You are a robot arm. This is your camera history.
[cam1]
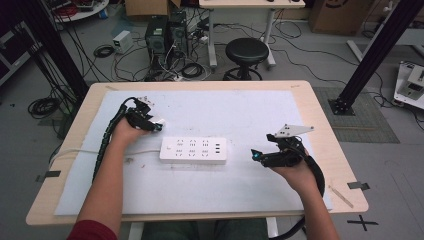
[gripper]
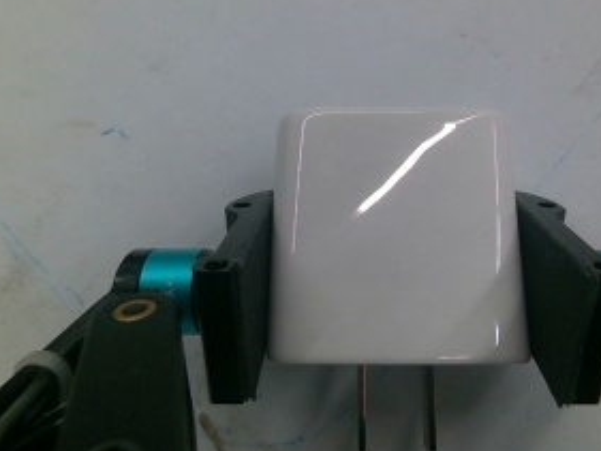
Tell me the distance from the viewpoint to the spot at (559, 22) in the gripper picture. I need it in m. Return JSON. {"result_m": 0.121}
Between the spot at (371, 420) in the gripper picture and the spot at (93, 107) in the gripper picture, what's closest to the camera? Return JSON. {"result": "spot at (371, 420) in the gripper picture"}
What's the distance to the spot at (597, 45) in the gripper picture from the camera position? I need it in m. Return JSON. {"result_m": 0.118}
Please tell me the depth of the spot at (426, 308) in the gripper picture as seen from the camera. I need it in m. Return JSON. {"result_m": 0.076}
